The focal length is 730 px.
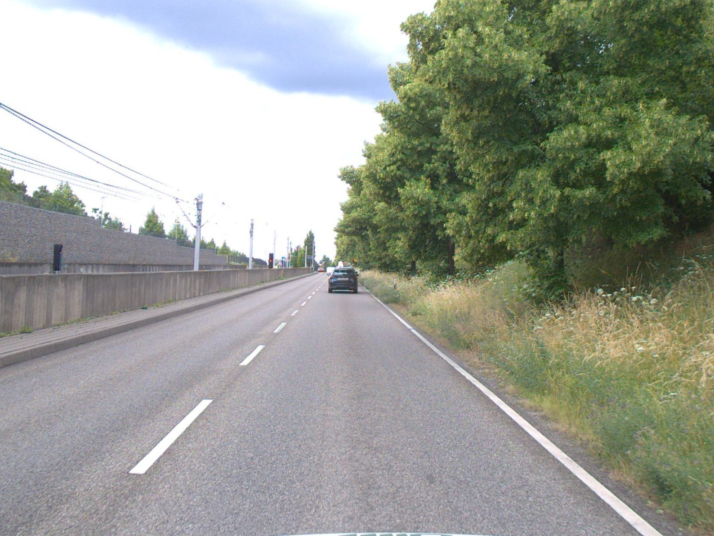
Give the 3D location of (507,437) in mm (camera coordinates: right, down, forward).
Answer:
(1403, 1497, 6755)

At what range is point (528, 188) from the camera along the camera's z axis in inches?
517

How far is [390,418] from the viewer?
294 inches

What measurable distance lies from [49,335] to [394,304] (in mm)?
17845

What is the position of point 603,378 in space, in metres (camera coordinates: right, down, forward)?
(2.33, 1.00, 6.87)

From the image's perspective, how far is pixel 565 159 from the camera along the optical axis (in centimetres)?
1187

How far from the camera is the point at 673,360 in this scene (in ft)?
22.6

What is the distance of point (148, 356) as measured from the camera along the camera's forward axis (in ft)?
40.4

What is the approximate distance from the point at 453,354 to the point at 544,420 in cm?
552

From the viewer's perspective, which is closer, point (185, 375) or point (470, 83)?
point (185, 375)

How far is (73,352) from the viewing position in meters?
12.7

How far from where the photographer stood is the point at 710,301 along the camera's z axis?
10.7 m

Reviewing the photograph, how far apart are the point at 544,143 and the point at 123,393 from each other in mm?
7504

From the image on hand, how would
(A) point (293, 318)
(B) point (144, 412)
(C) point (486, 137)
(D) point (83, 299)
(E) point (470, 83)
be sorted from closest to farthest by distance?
(B) point (144, 412) < (E) point (470, 83) < (C) point (486, 137) < (D) point (83, 299) < (A) point (293, 318)

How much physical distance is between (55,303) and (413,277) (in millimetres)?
24337

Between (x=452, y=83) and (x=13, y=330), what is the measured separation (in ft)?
29.0

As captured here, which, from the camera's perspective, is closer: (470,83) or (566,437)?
(566,437)

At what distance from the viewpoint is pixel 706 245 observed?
14165mm

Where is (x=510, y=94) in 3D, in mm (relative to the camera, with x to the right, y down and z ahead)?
(2636, -2845, 12456)

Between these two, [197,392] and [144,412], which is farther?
[197,392]

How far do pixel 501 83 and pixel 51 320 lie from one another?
993 cm

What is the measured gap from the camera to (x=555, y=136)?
38.4 ft

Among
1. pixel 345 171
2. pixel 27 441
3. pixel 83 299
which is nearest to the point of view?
pixel 27 441
